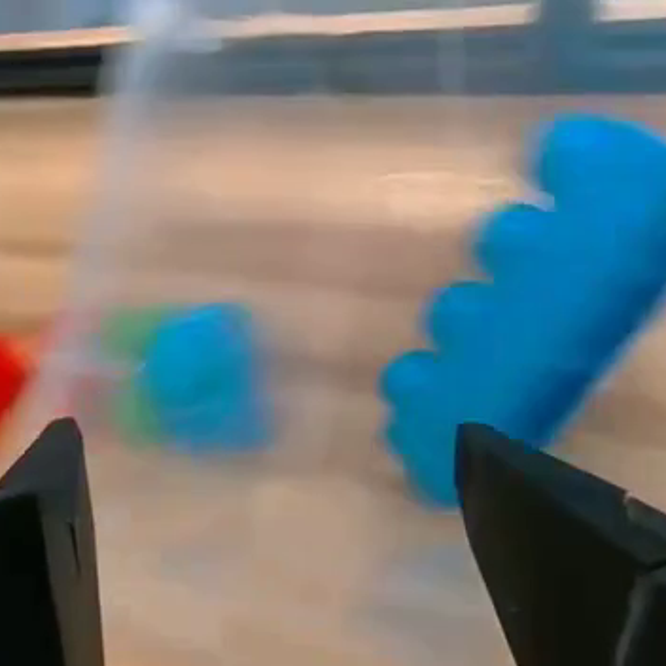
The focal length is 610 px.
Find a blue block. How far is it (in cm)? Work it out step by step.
Position in the image: (557, 284)
Edge pixels: (475, 249), (610, 365)
Size in the image = √((610 − 475)² + (365 − 249)²) = 178 px
Actual size ≈ 5.8 cm
Distance = focal length × actual size / size in the image = 610 × 5.8 / 178 = 19.9 cm
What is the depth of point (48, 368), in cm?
32.4
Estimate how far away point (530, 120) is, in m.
0.26
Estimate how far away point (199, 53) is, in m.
0.32
